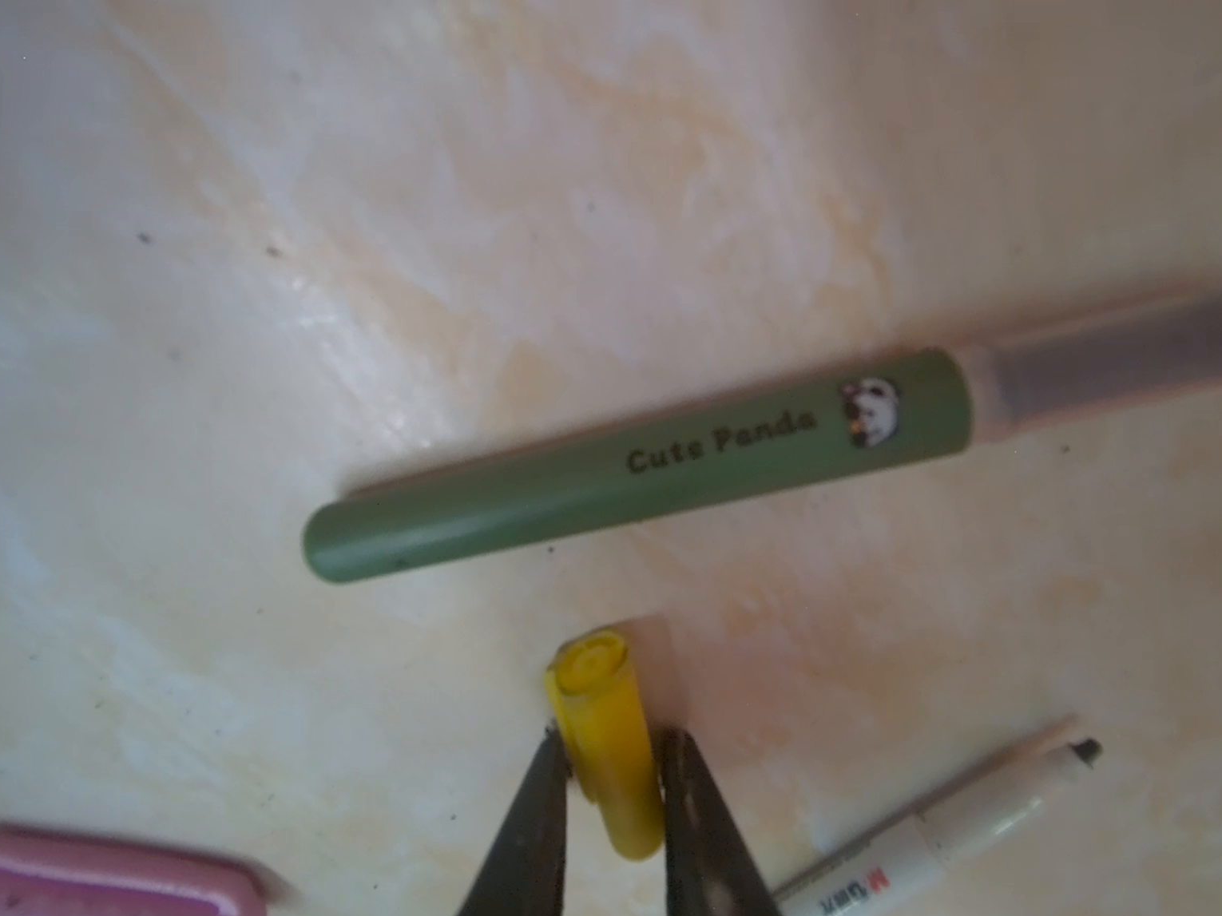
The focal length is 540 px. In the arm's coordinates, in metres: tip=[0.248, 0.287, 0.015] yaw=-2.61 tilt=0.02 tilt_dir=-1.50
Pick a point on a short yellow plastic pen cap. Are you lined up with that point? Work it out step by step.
Short yellow plastic pen cap: pixel (599, 687)
Going straight down, the gripper lands at: (607, 761)
Error right in the picture ≈ -0.001 m
Error up in the picture ≈ 0.025 m
Picture right, in the arm's axes = (cos(yaw), sin(yaw)) = (cos(-2.61), sin(-2.61)) = (-0.862, -0.507)
Picture up, in the arm's axes = (-sin(yaw), cos(yaw)) = (0.507, -0.862)
Move = error right · picture right + error up · picture up = -0.001 · (-0.862, -0.507) + 0.025 · (0.507, -0.862) = (0.014, -0.021) m
Target = tip + move = (0.248, 0.287) + (0.014, -0.021) = (0.262, 0.266) m
Length of the move = √(0.014² + (-0.021)²) = 0.025 m
Lined up (within 0.02 m)? 0.025 ≥ 0.02, so no
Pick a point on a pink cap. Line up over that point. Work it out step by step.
Pink cap: pixel (86, 893)
Going straight down, the gripper lands at: (607, 761)
Error right in the picture ≈ -0.099 m
Error up in the picture ≈ -0.029 m
Picture right, in the arm's axes = (cos(yaw), sin(yaw)) = (cos(-2.61), sin(-2.61)) = (-0.862, -0.507)
Picture up, in the arm's axes = (-sin(yaw), cos(yaw)) = (0.507, -0.862)
Move = error right · picture right + error up · picture up = -0.099 · (-0.862, -0.507) + (-0.029) · (0.507, -0.862) = (0.071, 0.075) m
Target = tip + move = (0.248, 0.287) + (0.071, 0.075) = (0.319, 0.362) m
Length of the move = √(0.071² + 0.075²) = 0.103 m
Lined up already (within 0.02 m)? 0.103 ≥ 0.02, so no
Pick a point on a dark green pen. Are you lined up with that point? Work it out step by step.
Dark green pen: pixel (636, 473)
Going straight down, the gripper lands at: (607, 761)
Error right in the picture ≈ 0.004 m
Error up in the picture ≈ 0.058 m
Picture right, in the arm's axes = (cos(yaw), sin(yaw)) = (cos(-2.61), sin(-2.61)) = (-0.862, -0.507)
Picture up, in the arm's axes = (-sin(yaw), cos(yaw)) = (0.507, -0.862)
Move = error right · picture right + error up · picture up = 0.004 · (-0.862, -0.507) + 0.058 · (0.507, -0.862) = (0.026, -0.052) m
Target = tip + move = (0.248, 0.287) + (0.026, -0.052) = (0.274, 0.235) m
Length of the move = √(0.026² + (-0.052)²) = 0.058 m
Lined up (within 0.02 m)? 0.058 ≥ 0.02, so no
